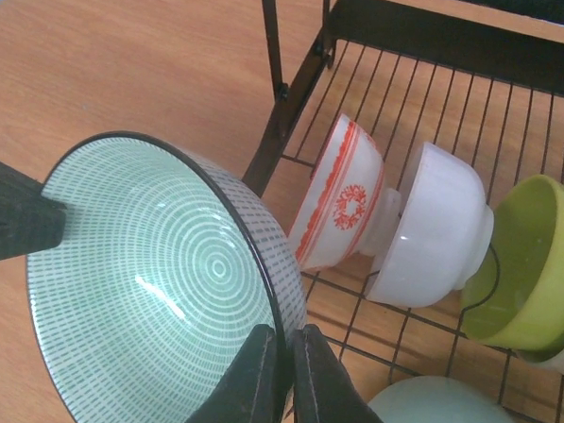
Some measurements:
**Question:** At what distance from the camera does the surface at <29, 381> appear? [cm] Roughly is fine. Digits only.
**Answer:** 28

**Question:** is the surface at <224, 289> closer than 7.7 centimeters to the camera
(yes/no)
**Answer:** no

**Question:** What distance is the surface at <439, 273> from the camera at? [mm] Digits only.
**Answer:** 200

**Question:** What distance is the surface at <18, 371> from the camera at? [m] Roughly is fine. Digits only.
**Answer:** 0.28

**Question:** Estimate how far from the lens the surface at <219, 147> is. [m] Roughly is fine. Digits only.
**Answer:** 0.35

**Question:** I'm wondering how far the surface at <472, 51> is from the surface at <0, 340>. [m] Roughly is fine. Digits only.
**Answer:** 0.47

